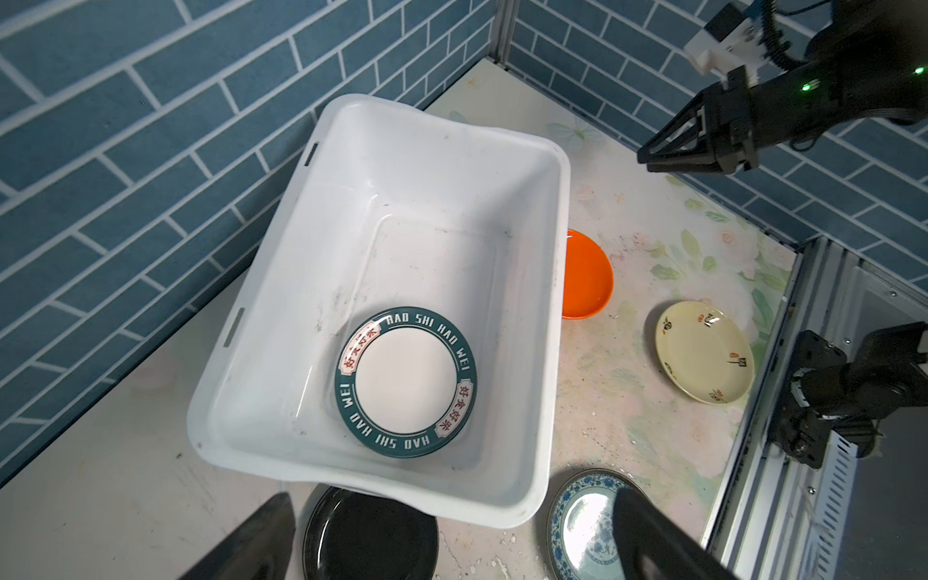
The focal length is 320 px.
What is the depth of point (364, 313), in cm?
47.2
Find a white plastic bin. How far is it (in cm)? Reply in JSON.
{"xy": [423, 208], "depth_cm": 52.9}
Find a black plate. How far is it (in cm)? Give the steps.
Pixel: (369, 536)
Opposite edges: (306, 533), (438, 533)
Size in pixels = 438 − 306 = 132 px
Actual size ≈ 14.8 cm
Depth = focal length × actual size ÷ size in pixels = 320 × 14.8 ÷ 132 = 35.9 cm
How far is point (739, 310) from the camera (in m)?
0.534
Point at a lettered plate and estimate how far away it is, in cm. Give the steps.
Pixel: (407, 369)
Opposite edges: (334, 382), (476, 382)
Size in pixels = 476 − 334 = 142 px
Actual size ≈ 18.1 cm
Depth = focal length × actual size ÷ size in pixels = 320 × 18.1 ÷ 142 = 40.8 cm
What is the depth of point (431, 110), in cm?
62.0
